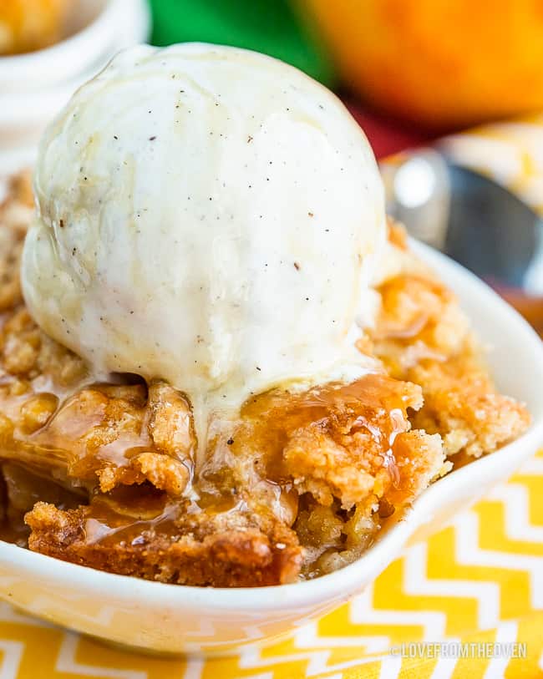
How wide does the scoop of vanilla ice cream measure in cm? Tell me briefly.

Close to 5.4cm.

